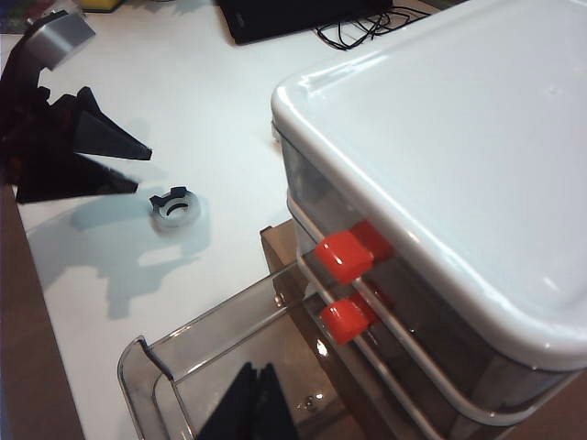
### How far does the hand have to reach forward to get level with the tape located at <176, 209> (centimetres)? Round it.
About 33 cm, forward only.

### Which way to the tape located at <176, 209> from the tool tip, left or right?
It's left for the tape located at <176, 209>.

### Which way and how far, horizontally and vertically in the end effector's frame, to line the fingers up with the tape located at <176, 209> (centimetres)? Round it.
You'd move 13 cm left and 15 cm down.

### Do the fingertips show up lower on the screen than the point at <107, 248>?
Yes.

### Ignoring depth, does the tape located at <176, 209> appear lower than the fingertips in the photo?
No.

